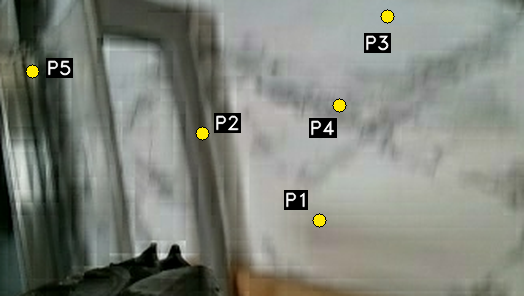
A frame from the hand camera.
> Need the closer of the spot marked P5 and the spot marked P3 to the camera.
the spot marked P3
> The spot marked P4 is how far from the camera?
27.1cm
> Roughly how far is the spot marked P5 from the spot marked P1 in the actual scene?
27.1cm
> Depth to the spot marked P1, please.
28.2cm
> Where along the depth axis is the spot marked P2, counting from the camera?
28.6cm
